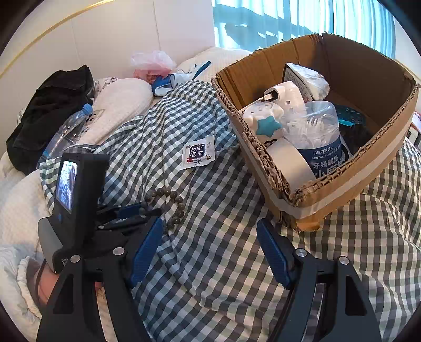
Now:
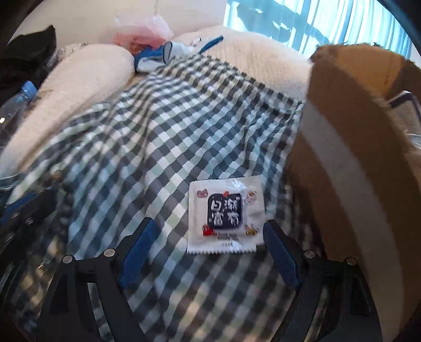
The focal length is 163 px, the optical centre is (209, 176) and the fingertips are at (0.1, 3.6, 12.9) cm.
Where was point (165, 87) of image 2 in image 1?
[172, 104]
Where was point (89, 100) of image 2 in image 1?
[131, 114]
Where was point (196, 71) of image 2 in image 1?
[190, 92]
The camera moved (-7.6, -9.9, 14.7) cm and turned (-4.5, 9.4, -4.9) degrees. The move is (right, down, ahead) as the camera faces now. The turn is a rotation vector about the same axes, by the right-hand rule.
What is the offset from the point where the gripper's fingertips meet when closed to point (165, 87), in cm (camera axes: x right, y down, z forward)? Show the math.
Same point in image 1: (172, 104)
Lens distortion: large, but it mostly cancels out here
With the camera's turn undone = (172, 104) rotated by (4.5, -9.4, 4.9) degrees = (148, 79)
Disparity in x = 148 - 165 = -17 px
Pixels from centre = 148 - 209 = -61 px
Depth = (focal length * move right - pixels from centre * move ahead) / disparity = (163 * (-7.6) - (-61) * 14.7) / (-17) = (-1238.8 - (-896.7)) / (-17) = -342.1 / (-17) = 20.1 cm
Right of the camera ~ -6.4 cm
Down from the camera ~ -12.8 cm
Offset = (right, down, depth) - fingertips = (-6.4, -12.8, 20.1) - (0.1, 3.6, 12.9) = (-6.5, -16.4, 7.2) cm
Between the fingers? no
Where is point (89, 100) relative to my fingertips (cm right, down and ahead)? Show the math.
Same point in image 1: (131, 114)
Lens distortion: large, but it mostly cancels out here
With the camera's turn undone = (131, 114) rotated by (4.5, -9.4, 4.9) degrees = (98, 83)
Disparity in y = 83 - 100 = -17 px
Pixels from centre = 83 - 176 = -93 px
Depth = (focal length * move down - pixels from centre * move ahead) / disparity = (163 * (-9.9) - (-93) * 14.7) / (-17) = (-1613.7 - (-1367.1)) / (-17) = -246.6 / (-17) = 14.5 cm
Right of the camera ~ -15.1 cm
Down from the camera ~ -9.6 cm
Offset = (right, down, depth) - fingertips = (-15.1, -9.6, 14.5) - (0.1, 3.6, 12.9) = (-15.2, -13.2, 1.6) cm
Between the fingers? no
